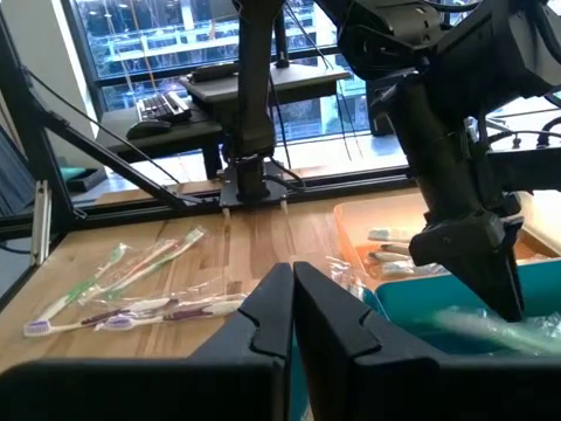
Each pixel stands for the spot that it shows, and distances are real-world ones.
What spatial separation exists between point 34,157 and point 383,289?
2.000 feet

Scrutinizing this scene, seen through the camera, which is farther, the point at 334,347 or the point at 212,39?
the point at 212,39

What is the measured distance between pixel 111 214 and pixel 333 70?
827 mm

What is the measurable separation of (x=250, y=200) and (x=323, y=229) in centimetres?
15.5

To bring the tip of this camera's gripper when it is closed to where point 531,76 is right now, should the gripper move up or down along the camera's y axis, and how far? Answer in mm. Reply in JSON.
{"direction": "up", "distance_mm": 99}

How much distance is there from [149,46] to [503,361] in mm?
3731

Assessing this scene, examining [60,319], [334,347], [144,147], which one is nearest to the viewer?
[334,347]

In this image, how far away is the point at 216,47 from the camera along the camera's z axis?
3.269 meters

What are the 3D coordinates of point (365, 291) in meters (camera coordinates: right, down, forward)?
(0.080, 0.077, 0.362)

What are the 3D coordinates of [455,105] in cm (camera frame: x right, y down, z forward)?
(12.5, -7.5, 27.7)

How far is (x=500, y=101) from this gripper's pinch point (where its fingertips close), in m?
0.225

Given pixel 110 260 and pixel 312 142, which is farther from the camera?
pixel 312 142

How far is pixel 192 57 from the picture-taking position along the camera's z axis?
3.297 meters

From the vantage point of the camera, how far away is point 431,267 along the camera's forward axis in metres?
0.453

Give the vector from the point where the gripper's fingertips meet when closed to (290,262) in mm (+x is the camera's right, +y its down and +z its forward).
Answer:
(9, 56, 432)

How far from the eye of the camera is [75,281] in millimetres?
545

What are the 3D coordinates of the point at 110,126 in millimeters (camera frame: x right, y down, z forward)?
(-548, -269, 1184)

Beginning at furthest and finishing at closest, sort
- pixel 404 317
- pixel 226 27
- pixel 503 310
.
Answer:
1. pixel 226 27
2. pixel 404 317
3. pixel 503 310

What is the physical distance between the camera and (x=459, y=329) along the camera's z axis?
0.374 m

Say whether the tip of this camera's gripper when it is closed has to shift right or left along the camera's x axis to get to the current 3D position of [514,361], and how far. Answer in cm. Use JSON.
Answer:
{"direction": "right", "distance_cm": 1.7}

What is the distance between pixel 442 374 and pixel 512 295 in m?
0.314

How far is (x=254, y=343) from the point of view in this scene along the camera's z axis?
0.199 ft

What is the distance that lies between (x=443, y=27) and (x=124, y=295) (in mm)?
477

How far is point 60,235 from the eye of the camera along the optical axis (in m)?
0.680

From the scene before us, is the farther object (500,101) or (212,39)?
(212,39)

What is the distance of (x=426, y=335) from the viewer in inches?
14.99

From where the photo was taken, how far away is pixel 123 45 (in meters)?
3.251
